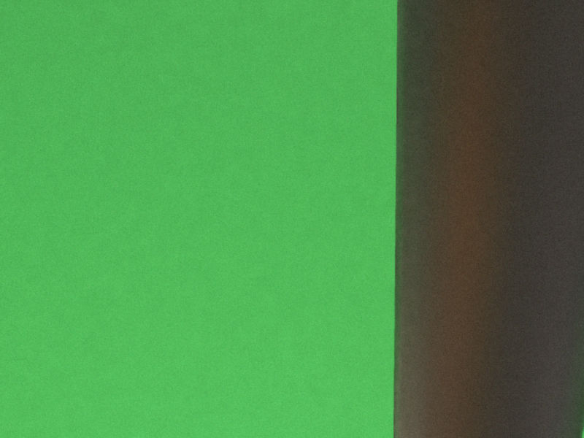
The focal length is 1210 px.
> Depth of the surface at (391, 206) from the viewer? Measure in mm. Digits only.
2219
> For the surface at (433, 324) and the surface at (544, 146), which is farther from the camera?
surface at (433, 324)
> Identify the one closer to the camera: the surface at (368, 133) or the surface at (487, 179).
surface at (487, 179)
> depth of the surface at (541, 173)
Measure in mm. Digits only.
362
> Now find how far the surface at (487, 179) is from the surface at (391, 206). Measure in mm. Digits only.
1857
